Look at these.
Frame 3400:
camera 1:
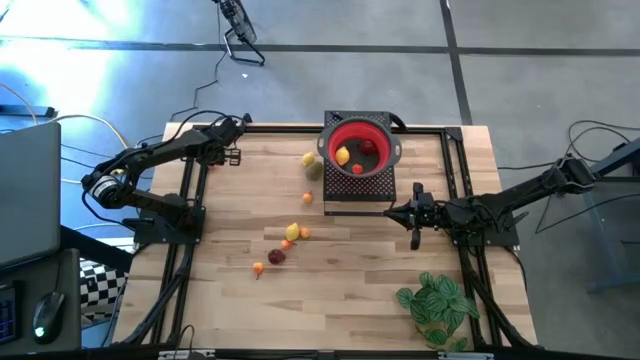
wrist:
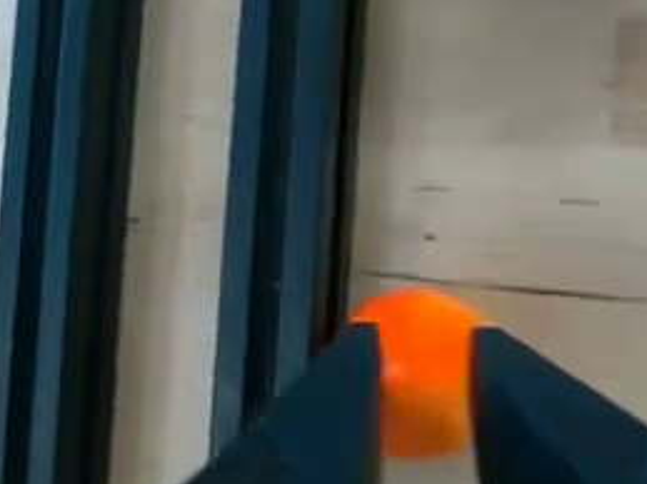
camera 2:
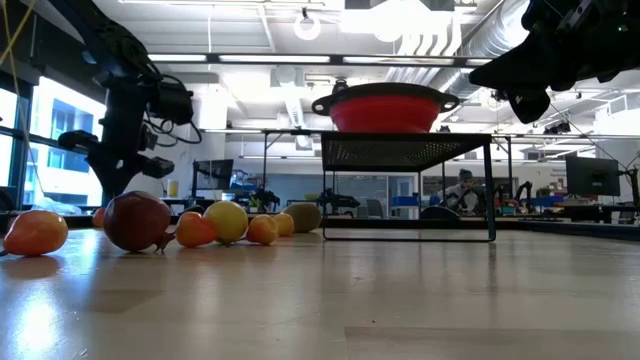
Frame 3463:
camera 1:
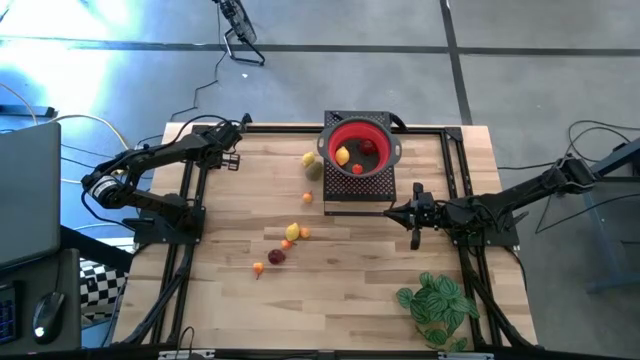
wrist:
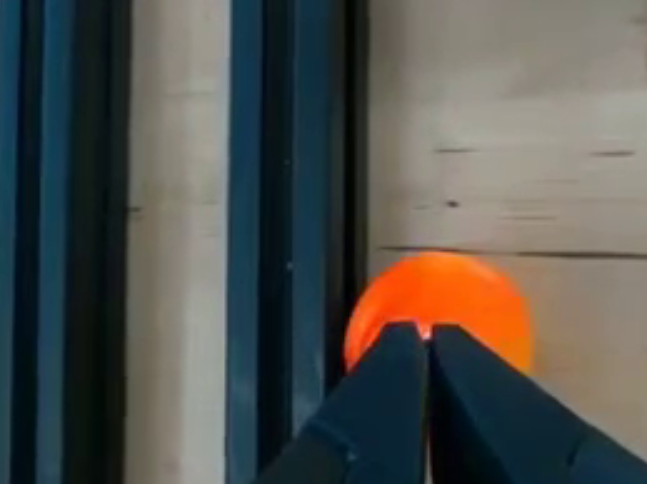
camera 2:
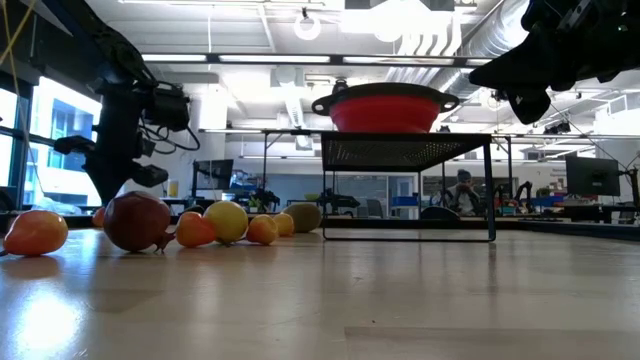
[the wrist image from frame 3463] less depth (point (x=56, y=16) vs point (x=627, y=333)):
point (x=627, y=333)
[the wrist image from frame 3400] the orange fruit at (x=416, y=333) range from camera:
13 cm
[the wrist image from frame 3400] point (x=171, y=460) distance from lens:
18 cm
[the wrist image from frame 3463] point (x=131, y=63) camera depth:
18 cm
